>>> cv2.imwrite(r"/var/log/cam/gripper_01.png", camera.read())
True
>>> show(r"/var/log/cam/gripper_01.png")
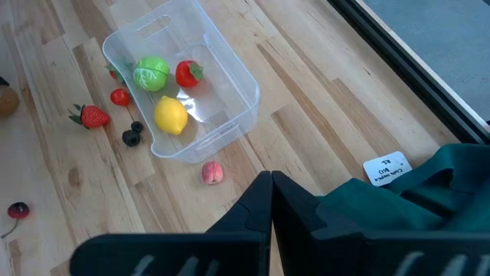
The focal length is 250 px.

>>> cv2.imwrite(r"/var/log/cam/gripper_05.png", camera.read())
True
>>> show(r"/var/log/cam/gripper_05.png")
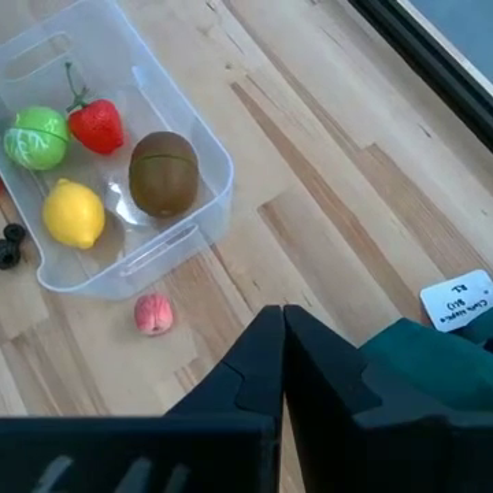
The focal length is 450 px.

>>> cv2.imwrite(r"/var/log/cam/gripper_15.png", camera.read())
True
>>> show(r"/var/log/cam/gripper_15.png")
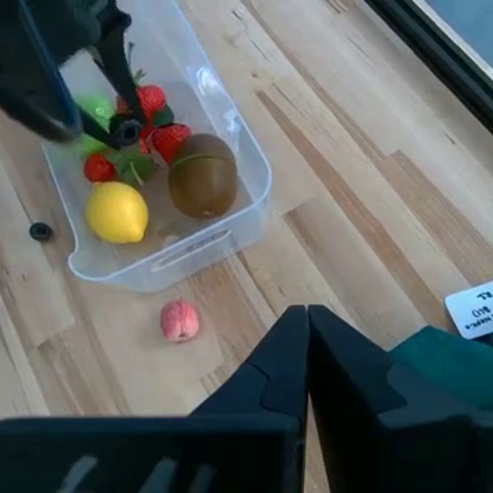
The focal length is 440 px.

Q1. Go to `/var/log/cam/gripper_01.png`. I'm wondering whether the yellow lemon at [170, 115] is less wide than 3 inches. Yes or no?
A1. Yes

